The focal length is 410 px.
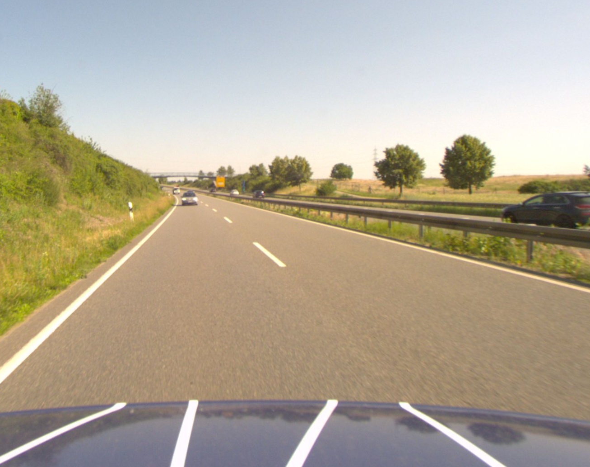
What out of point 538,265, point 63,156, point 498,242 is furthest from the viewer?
point 63,156

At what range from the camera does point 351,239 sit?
1452 centimetres

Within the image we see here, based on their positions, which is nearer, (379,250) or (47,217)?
(379,250)

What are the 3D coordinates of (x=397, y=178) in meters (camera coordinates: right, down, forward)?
(12.91, -7.75, 60.75)

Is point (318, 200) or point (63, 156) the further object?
point (318, 200)

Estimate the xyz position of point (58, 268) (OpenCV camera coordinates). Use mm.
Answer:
(-4417, 694, 6959)

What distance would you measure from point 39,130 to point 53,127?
6289 mm

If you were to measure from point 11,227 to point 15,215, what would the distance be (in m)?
1.35

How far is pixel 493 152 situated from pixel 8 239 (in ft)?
213

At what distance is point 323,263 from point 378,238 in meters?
5.54

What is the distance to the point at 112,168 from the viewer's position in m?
33.1

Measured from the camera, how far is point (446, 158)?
66022 mm

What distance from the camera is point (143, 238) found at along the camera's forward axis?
47.4 ft

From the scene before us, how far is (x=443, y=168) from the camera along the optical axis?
68.1 metres

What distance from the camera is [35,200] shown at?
1458 centimetres

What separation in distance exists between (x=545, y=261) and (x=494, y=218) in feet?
57.9

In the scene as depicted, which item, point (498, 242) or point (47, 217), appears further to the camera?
point (47, 217)

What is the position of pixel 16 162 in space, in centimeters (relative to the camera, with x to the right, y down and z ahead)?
(-1132, -284, 1444)

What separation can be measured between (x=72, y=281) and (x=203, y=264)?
9.87ft

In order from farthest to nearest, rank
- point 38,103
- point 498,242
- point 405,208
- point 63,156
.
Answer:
point 405,208
point 38,103
point 63,156
point 498,242

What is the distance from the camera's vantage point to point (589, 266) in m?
9.41

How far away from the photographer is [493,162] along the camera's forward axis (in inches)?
2515

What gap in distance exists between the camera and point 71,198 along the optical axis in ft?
66.1
